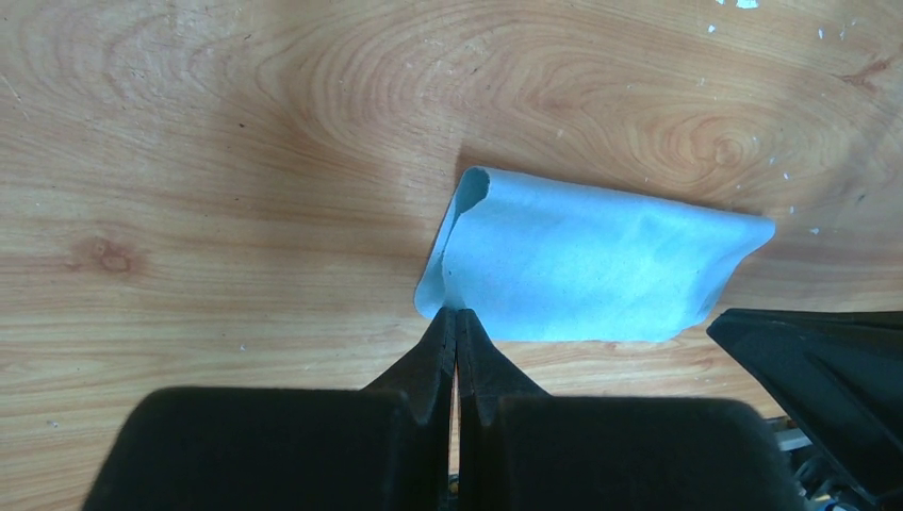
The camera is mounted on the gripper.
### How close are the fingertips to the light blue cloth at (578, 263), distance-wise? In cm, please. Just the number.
5.0

